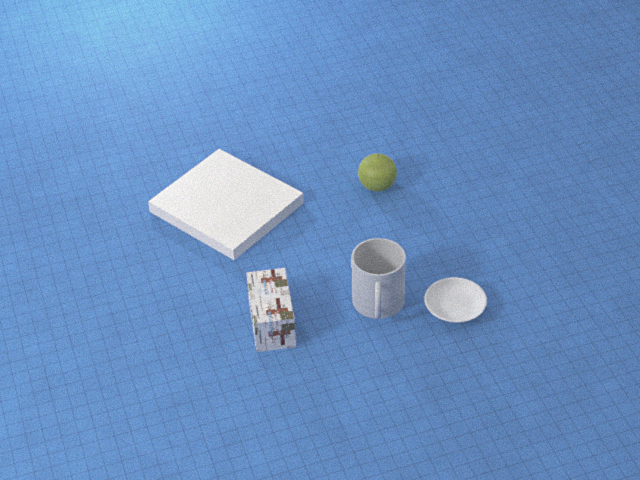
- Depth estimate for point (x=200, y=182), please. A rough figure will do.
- 2.5 m
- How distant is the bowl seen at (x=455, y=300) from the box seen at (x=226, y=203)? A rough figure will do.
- 0.5 m
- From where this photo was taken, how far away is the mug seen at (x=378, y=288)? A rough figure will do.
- 2.2 m
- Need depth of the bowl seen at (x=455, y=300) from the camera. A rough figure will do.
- 2.3 m
